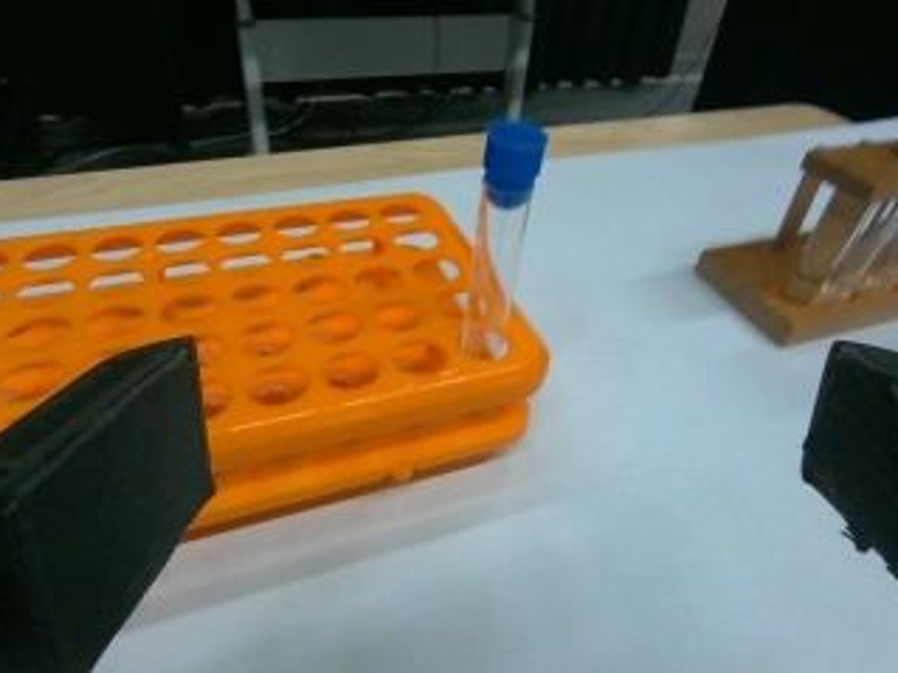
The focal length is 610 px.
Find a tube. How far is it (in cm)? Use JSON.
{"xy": [502, 240], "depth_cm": 17.7}
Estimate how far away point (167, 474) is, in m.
0.076
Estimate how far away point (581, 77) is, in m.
2.404
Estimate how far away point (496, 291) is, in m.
0.188
